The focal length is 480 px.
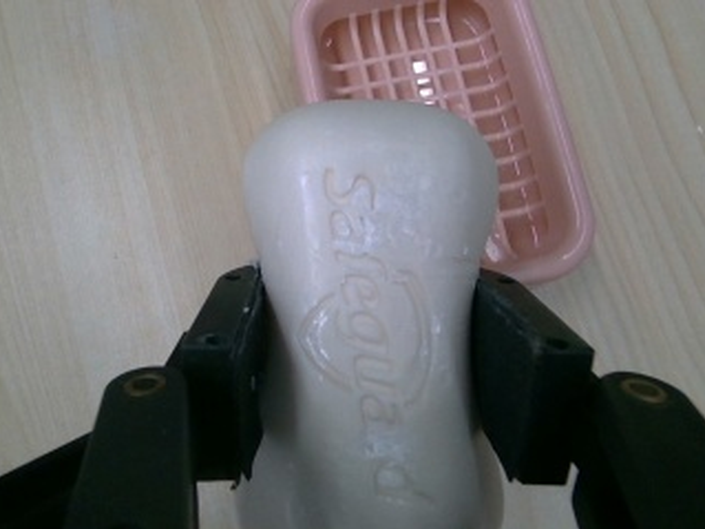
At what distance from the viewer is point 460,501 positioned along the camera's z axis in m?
0.08

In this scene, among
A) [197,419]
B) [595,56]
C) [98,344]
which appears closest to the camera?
[197,419]

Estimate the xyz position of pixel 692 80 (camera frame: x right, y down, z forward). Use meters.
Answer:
(0.139, -0.075, 0.207)

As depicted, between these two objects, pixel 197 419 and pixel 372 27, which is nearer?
pixel 197 419

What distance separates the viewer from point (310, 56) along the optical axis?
16.5cm

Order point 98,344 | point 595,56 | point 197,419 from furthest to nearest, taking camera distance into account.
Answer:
point 595,56 → point 98,344 → point 197,419

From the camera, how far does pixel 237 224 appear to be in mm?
187

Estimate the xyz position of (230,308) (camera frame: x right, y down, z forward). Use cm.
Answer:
(-2.0, 0.7, 7.8)

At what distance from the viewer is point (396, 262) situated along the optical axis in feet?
0.26

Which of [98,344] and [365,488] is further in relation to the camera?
[98,344]

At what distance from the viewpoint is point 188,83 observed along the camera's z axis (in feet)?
0.64

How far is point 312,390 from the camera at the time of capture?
0.249ft

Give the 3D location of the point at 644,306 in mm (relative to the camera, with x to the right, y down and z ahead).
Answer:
(111, 16, 193)

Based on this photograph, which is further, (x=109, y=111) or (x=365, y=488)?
(x=109, y=111)

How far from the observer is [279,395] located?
0.08 m

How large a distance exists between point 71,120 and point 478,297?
18.3 centimetres

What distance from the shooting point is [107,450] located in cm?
5.3

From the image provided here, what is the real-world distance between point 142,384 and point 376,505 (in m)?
0.04

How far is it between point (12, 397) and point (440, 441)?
17.3 cm

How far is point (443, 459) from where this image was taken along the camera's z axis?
7.6 centimetres

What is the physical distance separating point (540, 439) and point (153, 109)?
18.5cm

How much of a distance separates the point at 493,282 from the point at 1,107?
0.21 m

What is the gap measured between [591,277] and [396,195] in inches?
5.65
